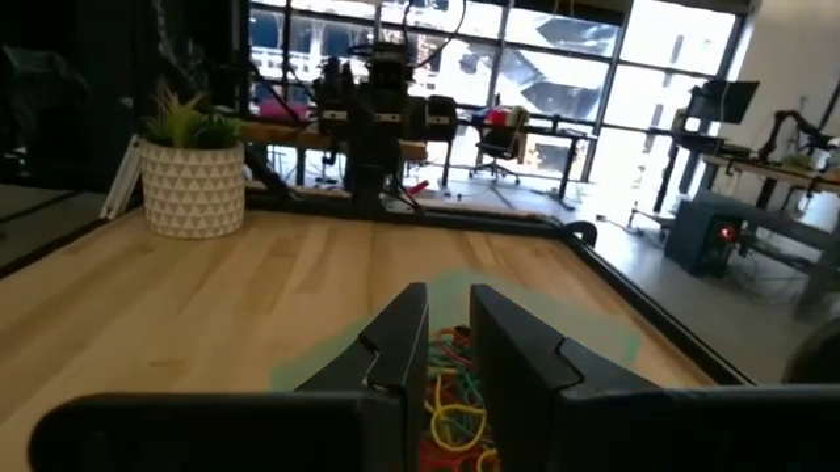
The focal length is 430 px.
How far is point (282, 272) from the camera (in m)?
0.528
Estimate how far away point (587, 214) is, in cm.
424.7
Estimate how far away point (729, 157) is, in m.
3.268
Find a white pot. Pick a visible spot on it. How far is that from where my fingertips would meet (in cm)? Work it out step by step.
Where the fingertips would meet: pixel (459, 306), depth ~ 10.9 cm
White pot: pixel (193, 178), depth ~ 55.5 cm
Ahead = object depth - fingertip depth = 55.5 - 10.9 = 44.6 cm
Right of the fingertips ~ -30.2 cm
Down from the fingertips ~ -8.9 cm
Distance = sqrt(ahead**2 + right**2 + down**2) = sqrt(44.6**2 + (-30.2)**2 + (-8.9)**2) = 54.6 cm
